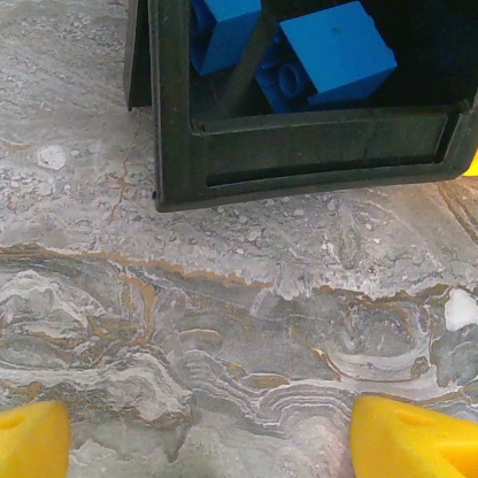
> Which direction of camera yaw, left or right, would bring the blue lego near column 329, row 58 closer to the middle of the image?
right
> Scanning the photo from its right edge to its left, does the centre come before or after the black container near column 454, row 30?
after
